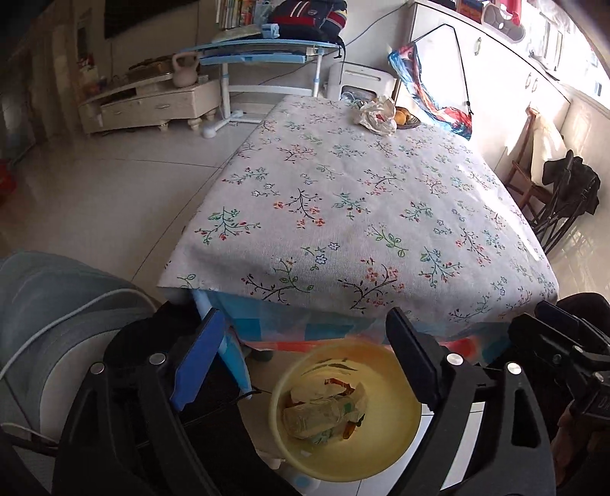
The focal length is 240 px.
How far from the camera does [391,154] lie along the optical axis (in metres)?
0.336

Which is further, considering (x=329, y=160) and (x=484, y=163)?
(x=484, y=163)

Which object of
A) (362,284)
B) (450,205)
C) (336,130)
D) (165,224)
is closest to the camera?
(362,284)

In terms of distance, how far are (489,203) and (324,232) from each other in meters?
0.300

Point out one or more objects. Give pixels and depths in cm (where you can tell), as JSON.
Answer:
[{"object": "blue desk", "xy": [267, 50], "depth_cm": 84.3}, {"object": "clear plastic bottle", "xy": [317, 416]}, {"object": "table", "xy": [362, 214], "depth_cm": 23.2}, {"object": "white tissue", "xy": [309, 391], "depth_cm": 43.4}, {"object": "grey-blue chair", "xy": [53, 305]}, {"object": "crumpled white bag", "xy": [376, 115], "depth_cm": 38.4}]

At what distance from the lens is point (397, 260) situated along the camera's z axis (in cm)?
19.6

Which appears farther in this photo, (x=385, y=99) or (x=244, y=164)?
(x=385, y=99)

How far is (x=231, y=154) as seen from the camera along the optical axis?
3.665ft

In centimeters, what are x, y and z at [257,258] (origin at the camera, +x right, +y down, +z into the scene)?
(-3.7, 0.9, 18.8)

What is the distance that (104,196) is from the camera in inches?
34.24

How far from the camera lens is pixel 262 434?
406 millimetres

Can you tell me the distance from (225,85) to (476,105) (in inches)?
60.14

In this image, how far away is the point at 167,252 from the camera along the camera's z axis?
2.305 feet

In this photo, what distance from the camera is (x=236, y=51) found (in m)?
0.856

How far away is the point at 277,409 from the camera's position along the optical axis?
0.877 ft

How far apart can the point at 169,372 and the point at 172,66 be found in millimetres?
1696

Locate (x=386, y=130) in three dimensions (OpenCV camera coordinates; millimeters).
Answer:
(153, -214, 373)

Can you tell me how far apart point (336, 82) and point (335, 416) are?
1407 millimetres
